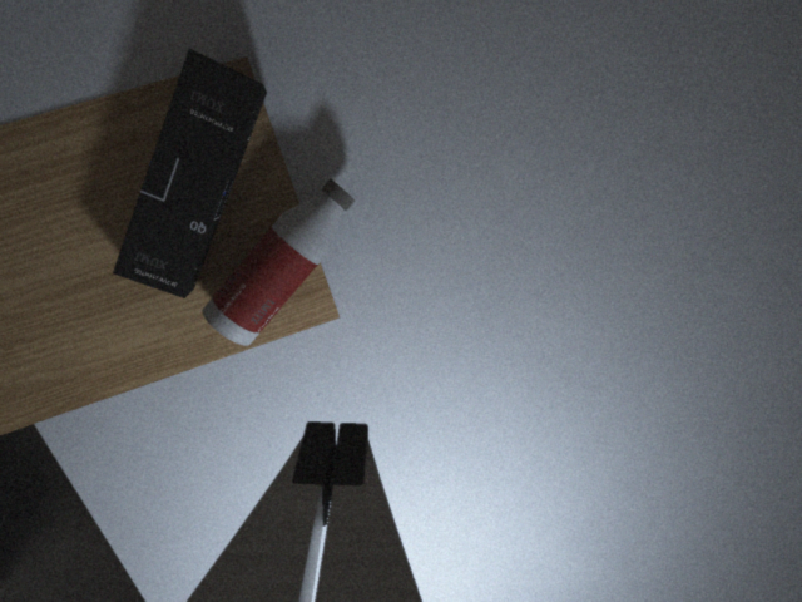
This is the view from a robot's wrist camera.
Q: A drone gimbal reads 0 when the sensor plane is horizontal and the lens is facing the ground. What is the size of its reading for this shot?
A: Approximately 18°.
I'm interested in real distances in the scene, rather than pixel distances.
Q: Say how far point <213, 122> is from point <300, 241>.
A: Approximately 11.6 centimetres.
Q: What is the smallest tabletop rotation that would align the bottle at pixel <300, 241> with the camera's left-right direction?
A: Approximately 48°.
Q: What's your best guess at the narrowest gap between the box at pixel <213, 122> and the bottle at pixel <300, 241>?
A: Approximately 1.7 centimetres.
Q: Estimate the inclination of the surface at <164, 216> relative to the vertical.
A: Approximately 90°.
